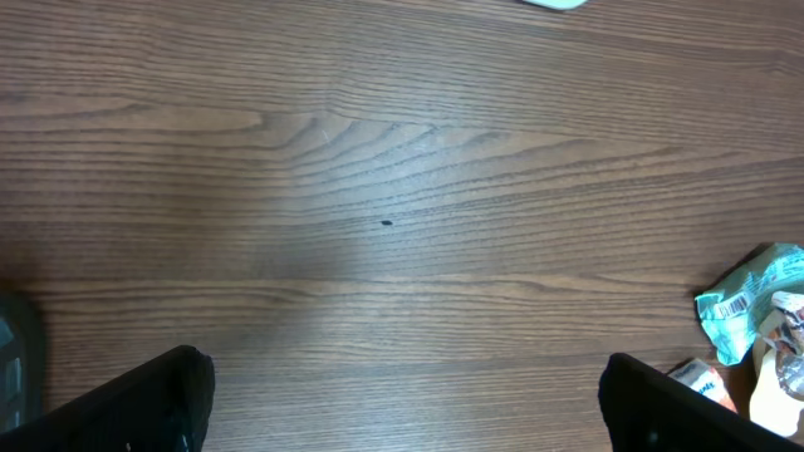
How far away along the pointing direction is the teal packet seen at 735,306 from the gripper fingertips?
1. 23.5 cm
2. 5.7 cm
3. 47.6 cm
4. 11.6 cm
1.
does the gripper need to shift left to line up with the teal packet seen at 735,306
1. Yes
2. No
2.
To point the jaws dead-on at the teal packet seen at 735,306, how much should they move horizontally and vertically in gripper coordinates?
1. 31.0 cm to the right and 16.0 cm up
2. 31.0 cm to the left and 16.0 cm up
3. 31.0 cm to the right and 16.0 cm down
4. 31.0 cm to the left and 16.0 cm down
3.
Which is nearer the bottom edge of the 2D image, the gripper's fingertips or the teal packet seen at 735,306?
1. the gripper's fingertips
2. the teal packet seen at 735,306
1.
